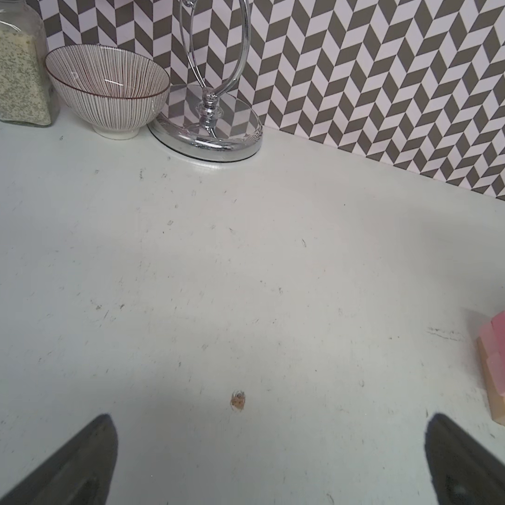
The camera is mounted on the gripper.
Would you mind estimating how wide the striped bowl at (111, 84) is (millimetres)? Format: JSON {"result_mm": 119}
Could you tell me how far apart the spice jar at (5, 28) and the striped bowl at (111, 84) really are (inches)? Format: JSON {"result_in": 4.3}
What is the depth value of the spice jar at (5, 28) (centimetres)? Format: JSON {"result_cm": 26.6}
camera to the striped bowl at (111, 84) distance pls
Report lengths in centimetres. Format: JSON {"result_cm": 36.8}
